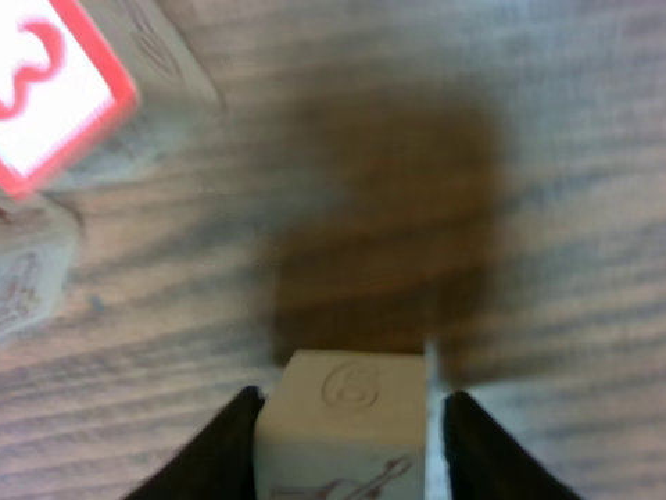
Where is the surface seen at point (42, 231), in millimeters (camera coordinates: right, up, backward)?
(-62, 4, -100)

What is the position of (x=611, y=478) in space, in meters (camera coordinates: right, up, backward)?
(0.066, -0.054, -0.101)

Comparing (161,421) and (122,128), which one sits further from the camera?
(161,421)

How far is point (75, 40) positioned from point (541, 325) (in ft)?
0.327

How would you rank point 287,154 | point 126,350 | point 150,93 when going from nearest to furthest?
point 150,93
point 287,154
point 126,350

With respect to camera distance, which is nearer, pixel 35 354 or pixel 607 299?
pixel 607 299

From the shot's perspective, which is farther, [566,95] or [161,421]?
[161,421]

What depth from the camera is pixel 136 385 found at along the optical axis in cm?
11.9

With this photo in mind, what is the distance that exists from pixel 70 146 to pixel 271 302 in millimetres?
51

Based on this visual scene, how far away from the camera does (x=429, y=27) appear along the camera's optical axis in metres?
0.086

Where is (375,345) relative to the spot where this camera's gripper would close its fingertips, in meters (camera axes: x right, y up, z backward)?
(0.003, 0.012, -0.009)

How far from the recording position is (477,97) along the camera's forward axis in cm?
8.7

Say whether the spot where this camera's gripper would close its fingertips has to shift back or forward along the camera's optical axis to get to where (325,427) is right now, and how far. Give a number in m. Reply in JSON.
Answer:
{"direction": "back", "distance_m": 0.018}

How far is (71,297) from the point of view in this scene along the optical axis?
0.382 ft

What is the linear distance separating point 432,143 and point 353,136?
16mm

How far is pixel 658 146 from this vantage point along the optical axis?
0.083 metres

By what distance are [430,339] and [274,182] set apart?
50mm

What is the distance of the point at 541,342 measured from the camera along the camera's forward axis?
0.097m

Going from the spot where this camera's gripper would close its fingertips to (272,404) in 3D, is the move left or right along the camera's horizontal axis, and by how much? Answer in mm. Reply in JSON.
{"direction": "left", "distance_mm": 18}

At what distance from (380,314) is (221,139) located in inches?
2.05

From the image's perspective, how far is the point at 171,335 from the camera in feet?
0.373

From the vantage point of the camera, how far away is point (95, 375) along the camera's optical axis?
0.121 meters

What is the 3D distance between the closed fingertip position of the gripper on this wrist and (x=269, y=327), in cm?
3.0

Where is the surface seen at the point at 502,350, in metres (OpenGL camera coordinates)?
(0.038, -0.023, -0.099)

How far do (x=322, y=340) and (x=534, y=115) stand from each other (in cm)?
6.7

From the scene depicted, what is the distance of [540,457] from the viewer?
0.339 feet

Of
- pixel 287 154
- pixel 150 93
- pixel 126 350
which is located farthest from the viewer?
pixel 126 350
